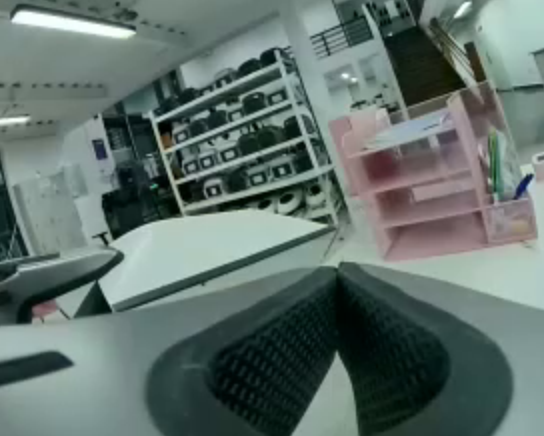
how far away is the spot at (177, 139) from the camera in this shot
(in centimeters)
The depth is 391.0 centimeters.
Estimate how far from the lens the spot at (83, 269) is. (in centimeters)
I'd estimate 22.5 centimeters.
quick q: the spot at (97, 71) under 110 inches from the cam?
no
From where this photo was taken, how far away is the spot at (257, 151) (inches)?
The spot at (257, 151) sits about 135.7 inches away.
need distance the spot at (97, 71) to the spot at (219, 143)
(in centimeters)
Around 213.9 centimeters, point to point.
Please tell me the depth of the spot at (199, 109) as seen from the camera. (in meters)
The spot at (199, 109) sits about 3.700 meters away.
